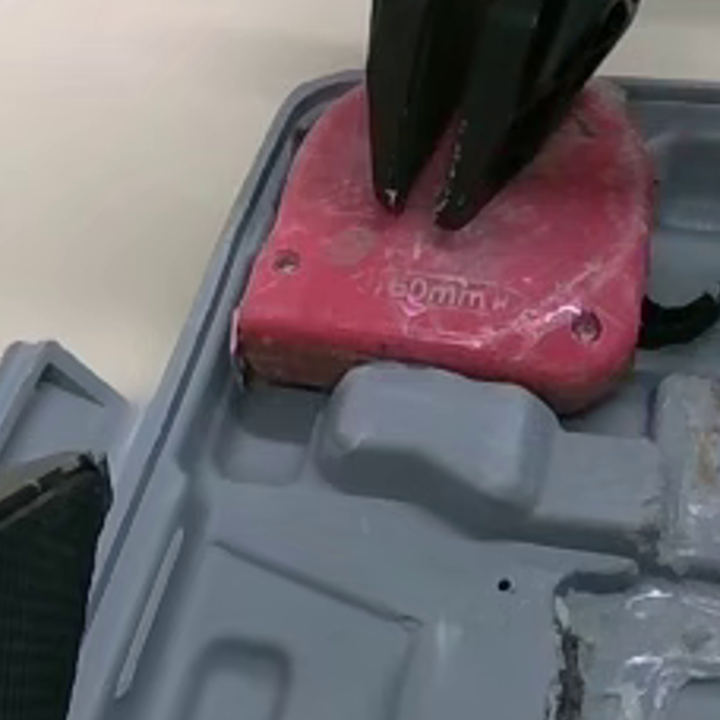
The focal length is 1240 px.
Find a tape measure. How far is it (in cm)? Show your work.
Location: (450, 276)
Opposite edges: (276, 218), (649, 256)
Apparent span = sqrt((649 - 276)^2 + (256 - 218)^2) = 375 px
True span ≈ 5.9 cm
Distance = focal length * true span / apparent span = 1240 * 5.9 / 375 = 19.5 cm
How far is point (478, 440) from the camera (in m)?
0.17
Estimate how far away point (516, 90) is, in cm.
18.0
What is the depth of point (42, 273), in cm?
23.4
